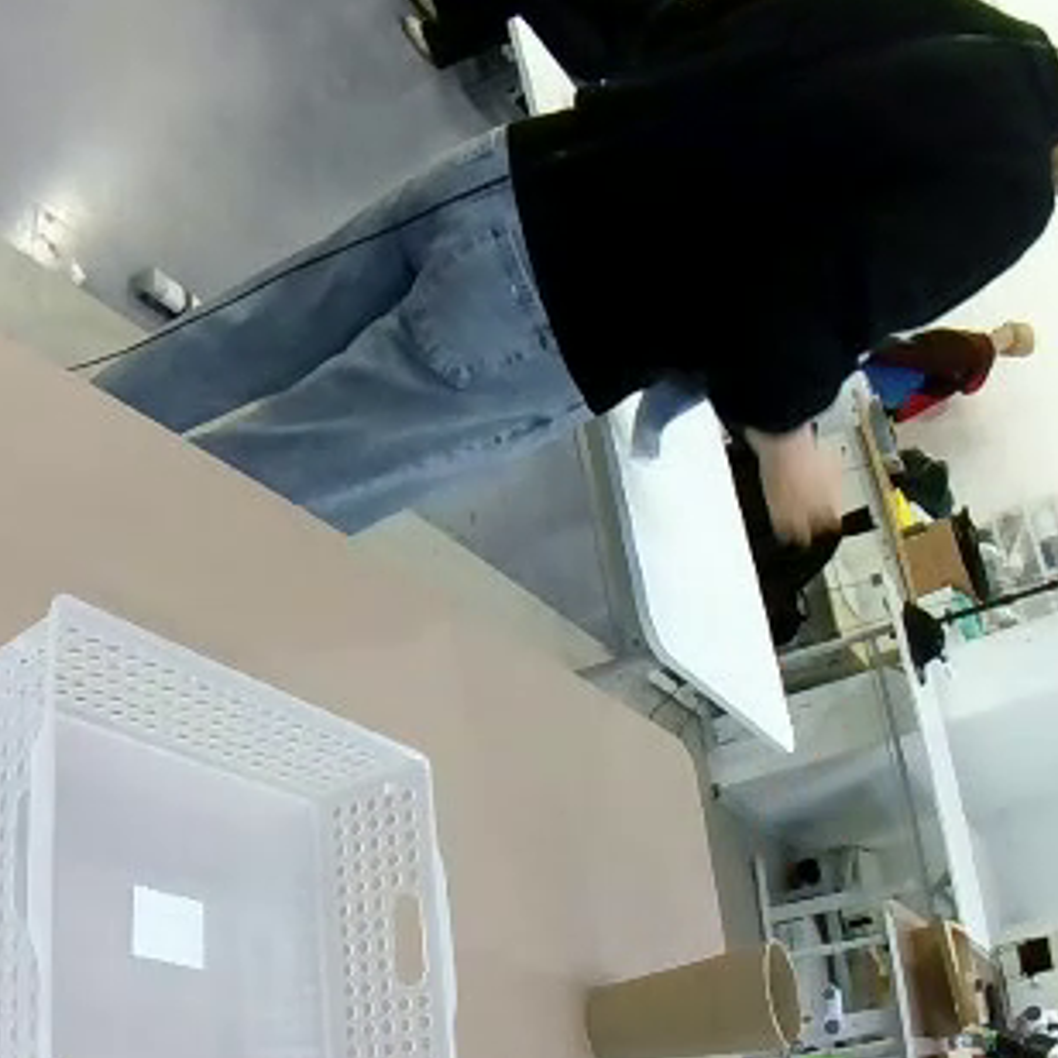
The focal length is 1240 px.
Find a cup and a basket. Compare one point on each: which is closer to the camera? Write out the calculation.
Cup: pixel (692, 997), depth ≈ 91.9 cm
Basket: pixel (207, 915), depth ≈ 63.0 cm
Comparison: 63.0 < 91.9
Closer to the camera: basket
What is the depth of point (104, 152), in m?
2.168
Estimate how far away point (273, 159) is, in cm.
271.1
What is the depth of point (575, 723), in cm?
108.6
